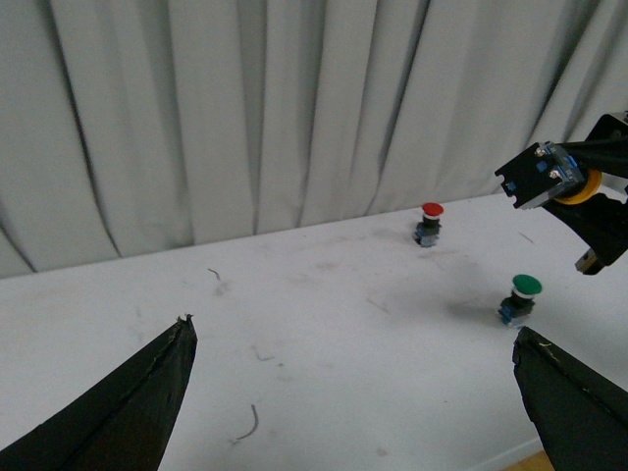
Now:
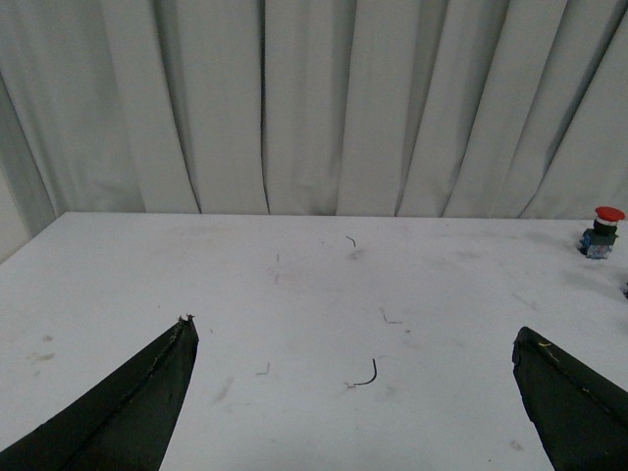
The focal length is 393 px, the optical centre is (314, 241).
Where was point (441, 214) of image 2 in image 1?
[297, 225]
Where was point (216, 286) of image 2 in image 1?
[71, 364]
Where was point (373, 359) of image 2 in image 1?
[252, 405]
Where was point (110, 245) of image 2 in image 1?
out of view
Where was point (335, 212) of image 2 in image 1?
[192, 241]
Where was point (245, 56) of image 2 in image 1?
[49, 102]
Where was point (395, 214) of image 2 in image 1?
[254, 232]
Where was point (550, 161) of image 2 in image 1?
[383, 165]
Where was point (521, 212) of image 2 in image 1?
[366, 210]
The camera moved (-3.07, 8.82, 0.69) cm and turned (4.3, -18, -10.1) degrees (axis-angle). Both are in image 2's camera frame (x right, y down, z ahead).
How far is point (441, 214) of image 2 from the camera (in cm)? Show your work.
Same point in image 1: (297, 225)
Lens distortion: small
Corrected for the turn = (297, 225) rotated by (-4.3, 18, 10.1) degrees = (423, 263)
Shift in y = 263 − 214 = 49 px
Pixels from centre = 263 − 241 = 22 px
Depth = (focal length × move down − pixels from centre × move ahead) ÷ shift = (393 × 8.82 − 22 × 0.69) ÷ 49 = (3466.26 − 15.18) ÷ 49 = 3451.08 ÷ 49 = 70.4 cm
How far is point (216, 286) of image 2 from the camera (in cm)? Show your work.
Same point in image 1: (71, 364)
Lens distortion: small
Corrected for the turn = (71, 364) rotated by (-4.3, 18, 10.1) degrees = (197, 349)
Shift in y = 349 − 286 = 63 px
Pixels from centre = 349 − 241 = 108 px
Depth = (focal length × move down − pixels from centre × move ahead) ÷ shift = (393 × 8.82 − 108 × 0.69) ÷ 63 = (3466.26 − 74.52) ÷ 63 = 3391.74 ÷ 63 = 53.8 cm
